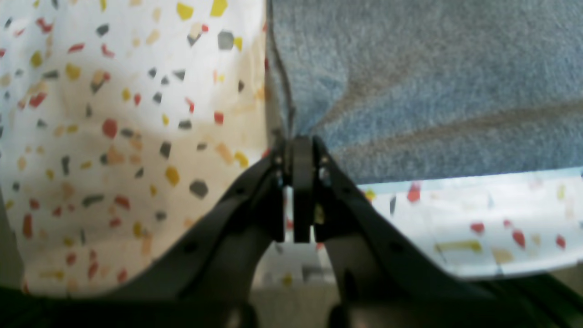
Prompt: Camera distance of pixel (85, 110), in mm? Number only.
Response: 186

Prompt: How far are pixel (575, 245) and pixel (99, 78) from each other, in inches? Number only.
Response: 13.1

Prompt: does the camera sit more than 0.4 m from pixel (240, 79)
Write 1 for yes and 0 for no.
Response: 0

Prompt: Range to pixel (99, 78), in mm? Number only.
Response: 182

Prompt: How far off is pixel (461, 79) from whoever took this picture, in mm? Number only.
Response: 143

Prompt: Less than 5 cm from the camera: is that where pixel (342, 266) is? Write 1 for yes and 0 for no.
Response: 0

